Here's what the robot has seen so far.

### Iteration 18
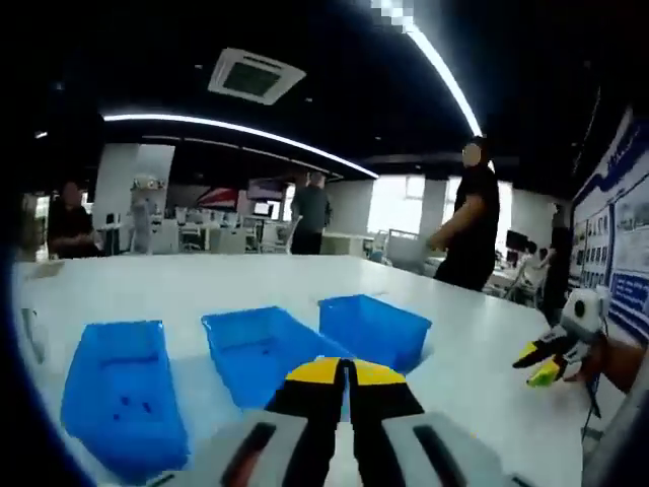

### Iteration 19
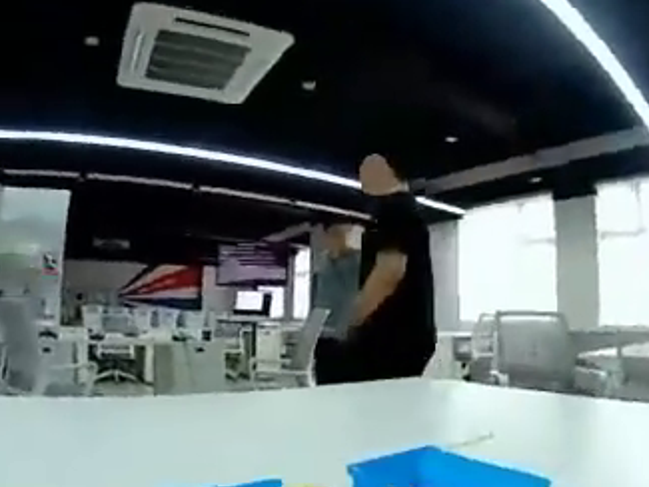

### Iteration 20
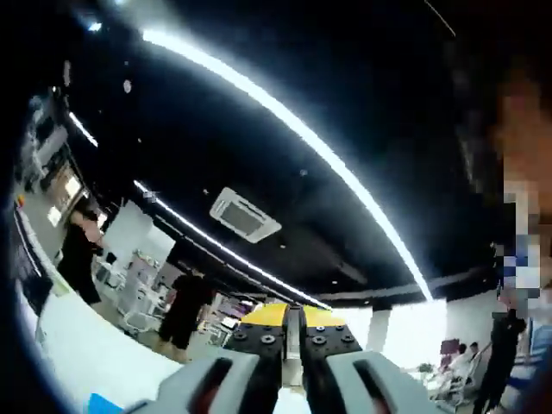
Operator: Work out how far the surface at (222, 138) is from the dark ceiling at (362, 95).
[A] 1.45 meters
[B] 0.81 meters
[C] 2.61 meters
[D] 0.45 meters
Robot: [A]
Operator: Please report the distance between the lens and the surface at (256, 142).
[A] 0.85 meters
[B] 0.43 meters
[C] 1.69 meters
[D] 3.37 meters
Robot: [C]
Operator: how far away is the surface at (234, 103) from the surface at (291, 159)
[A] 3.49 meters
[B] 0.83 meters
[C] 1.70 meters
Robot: [B]
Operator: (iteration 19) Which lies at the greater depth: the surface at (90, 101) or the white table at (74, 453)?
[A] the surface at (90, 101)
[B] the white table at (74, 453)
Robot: [A]
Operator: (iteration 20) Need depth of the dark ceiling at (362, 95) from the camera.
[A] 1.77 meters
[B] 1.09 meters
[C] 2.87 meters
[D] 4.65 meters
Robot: [B]
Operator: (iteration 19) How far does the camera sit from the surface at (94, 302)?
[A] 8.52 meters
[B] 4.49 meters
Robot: [B]
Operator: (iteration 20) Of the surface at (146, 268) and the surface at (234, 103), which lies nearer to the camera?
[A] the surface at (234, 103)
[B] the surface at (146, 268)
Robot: [A]
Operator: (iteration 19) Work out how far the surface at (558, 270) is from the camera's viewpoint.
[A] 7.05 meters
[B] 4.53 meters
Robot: [B]
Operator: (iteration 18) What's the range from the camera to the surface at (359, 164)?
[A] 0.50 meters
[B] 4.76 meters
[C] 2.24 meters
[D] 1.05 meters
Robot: [B]
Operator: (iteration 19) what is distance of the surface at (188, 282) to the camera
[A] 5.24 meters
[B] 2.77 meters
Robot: [A]
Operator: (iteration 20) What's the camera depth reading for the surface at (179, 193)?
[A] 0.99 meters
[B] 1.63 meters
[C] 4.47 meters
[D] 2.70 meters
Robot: [D]
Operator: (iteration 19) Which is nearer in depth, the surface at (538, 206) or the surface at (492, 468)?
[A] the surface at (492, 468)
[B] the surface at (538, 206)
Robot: [A]
